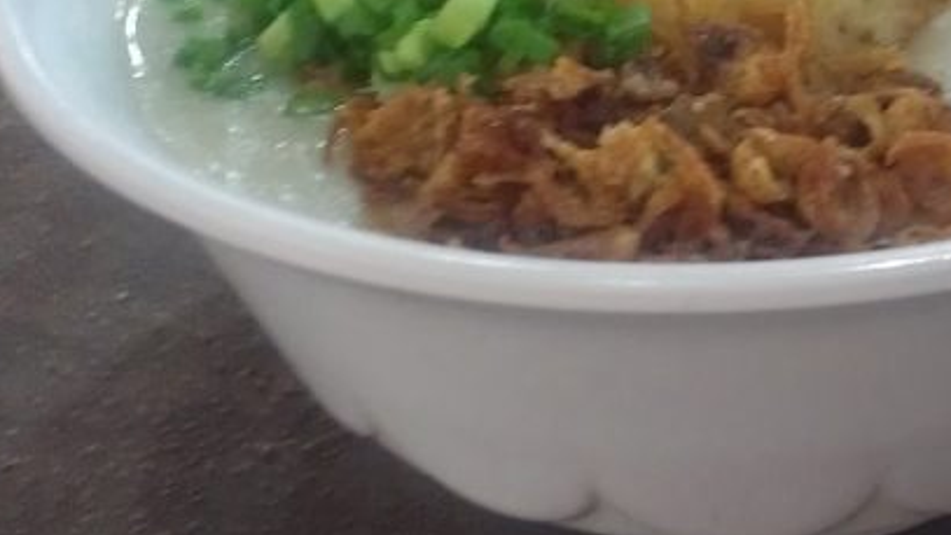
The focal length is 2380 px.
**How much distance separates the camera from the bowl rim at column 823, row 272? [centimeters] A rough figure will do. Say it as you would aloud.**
Twenty-five centimetres

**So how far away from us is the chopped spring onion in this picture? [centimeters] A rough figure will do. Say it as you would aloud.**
Thirty-two centimetres

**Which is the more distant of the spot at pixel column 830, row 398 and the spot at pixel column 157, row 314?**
The spot at pixel column 157, row 314

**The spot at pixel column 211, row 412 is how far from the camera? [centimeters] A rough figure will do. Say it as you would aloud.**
Thirty-three centimetres

